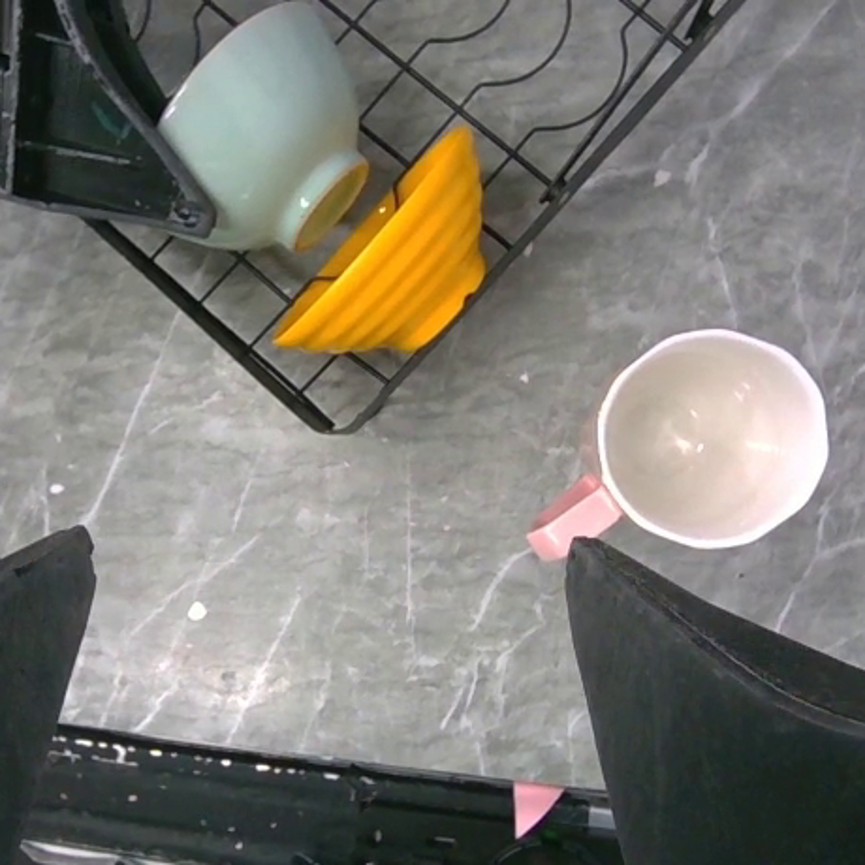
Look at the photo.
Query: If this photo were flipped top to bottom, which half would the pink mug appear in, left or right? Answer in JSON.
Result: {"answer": "right"}
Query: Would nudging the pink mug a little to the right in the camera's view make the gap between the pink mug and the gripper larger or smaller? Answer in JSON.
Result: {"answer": "larger"}
